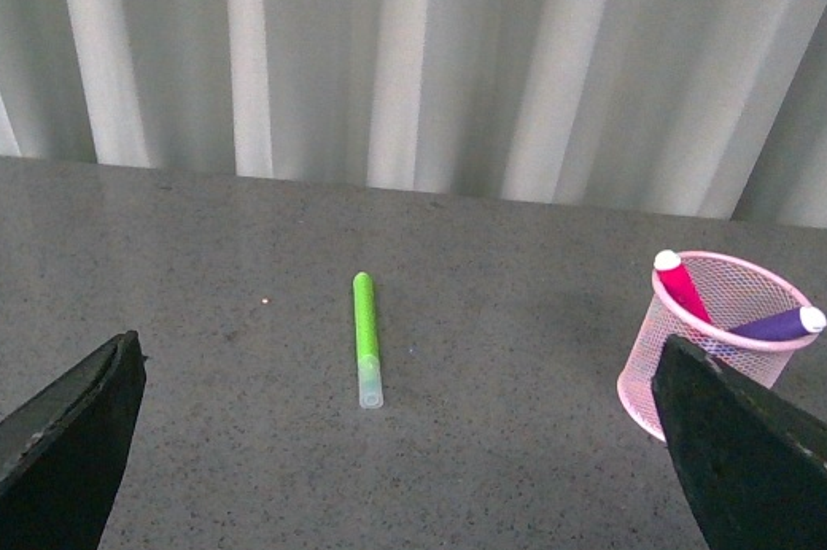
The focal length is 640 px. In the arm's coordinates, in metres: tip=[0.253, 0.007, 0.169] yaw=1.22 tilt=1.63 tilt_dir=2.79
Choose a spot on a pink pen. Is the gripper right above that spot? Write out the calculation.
Pink pen: pixel (673, 274)
Where the gripper would land: below the picture
Offset right in the picture ≈ 0.206 m
Offset up in the picture ≈ 0.258 m
Picture right, in the arm's axes = (cos(yaw), sin(yaw)) = (cos(1.22), sin(1.22)) = (0.344, 0.939)
Picture up, in the arm's axes = (-sin(yaw), cos(yaw)) = (-0.939, 0.344)
Move = offset right × picture right + offset up × picture up = 0.206 × (0.344, 0.939) + 0.258 × (-0.939, 0.344) = (-0.171, 0.282) m
Target = tip + move = (0.253, 0.007) + (-0.171, 0.282) = (0.082, 0.289) m
Distance to move = √((-0.171)² + 0.282²) = 0.330 m
Lined up (within 0.02 m)? 0.330 ≥ 0.02, so no
